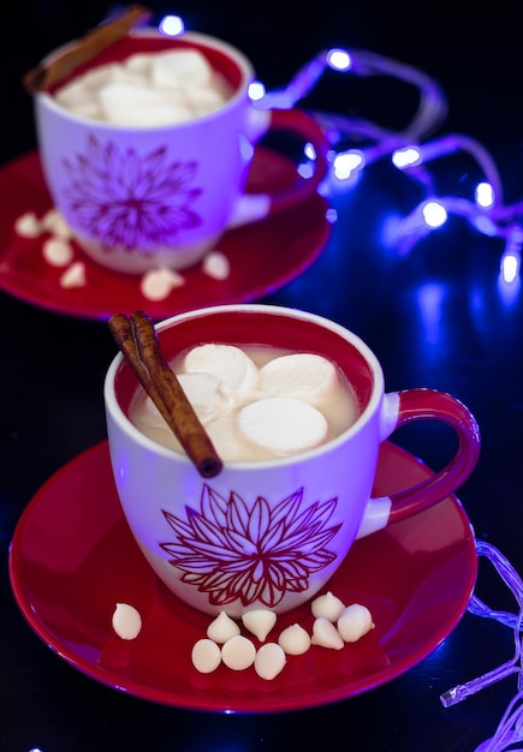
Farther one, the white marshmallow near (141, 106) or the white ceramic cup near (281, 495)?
the white marshmallow

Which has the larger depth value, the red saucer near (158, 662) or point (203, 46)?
point (203, 46)

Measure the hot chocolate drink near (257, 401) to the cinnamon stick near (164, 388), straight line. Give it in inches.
1.3 inches

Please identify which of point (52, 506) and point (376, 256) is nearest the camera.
point (52, 506)

